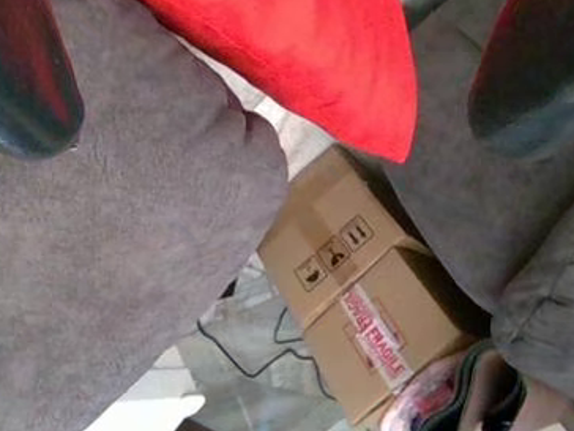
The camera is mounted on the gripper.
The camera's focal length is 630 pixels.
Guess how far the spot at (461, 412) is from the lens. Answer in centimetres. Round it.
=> The spot at (461, 412) sits about 86cm away.
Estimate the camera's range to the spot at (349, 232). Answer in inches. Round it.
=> The spot at (349, 232) sits about 42in away.
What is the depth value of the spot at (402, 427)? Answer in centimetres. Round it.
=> Estimated at 94cm.
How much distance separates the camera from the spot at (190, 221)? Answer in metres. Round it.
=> 0.28m or so.
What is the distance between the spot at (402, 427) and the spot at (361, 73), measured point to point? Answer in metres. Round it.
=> The distance is about 0.71m.
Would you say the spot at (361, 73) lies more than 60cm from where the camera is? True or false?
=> False.
